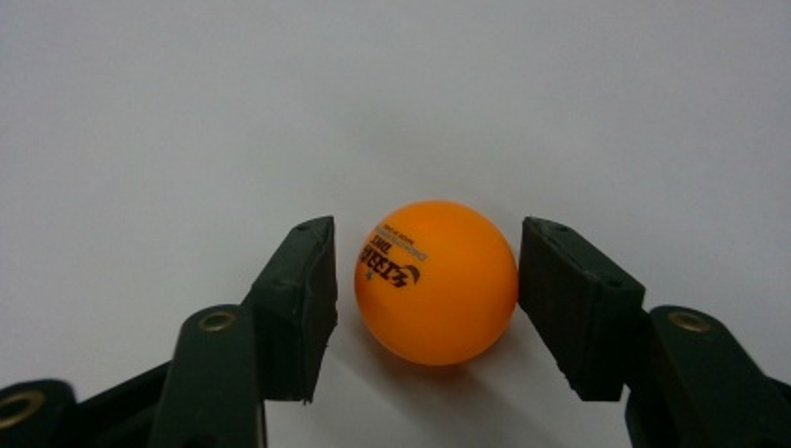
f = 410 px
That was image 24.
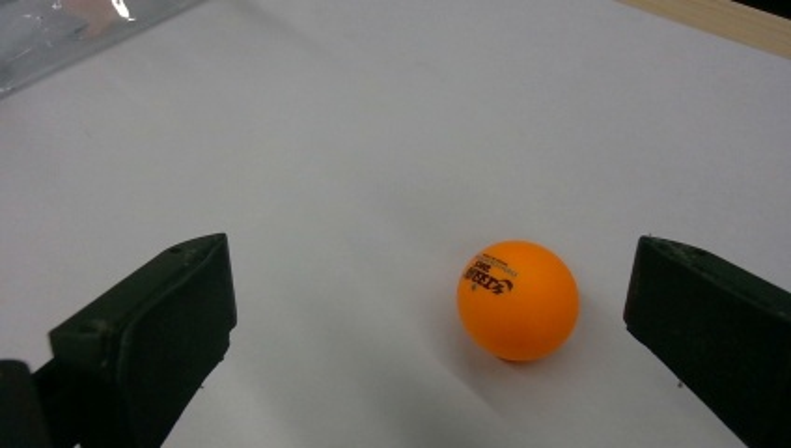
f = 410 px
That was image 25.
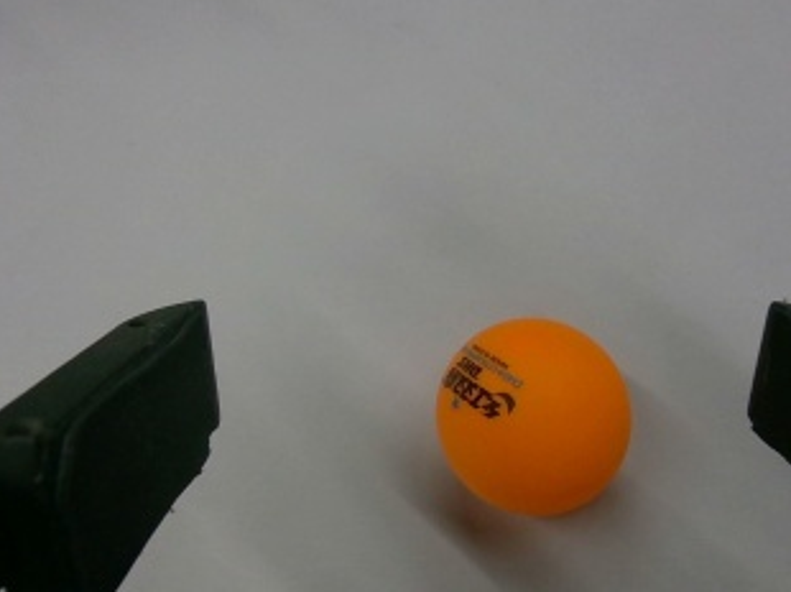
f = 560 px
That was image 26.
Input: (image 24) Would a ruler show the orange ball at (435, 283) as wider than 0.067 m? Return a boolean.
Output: False
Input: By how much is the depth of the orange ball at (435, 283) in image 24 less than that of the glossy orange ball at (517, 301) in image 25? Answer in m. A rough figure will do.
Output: 0.04 m.
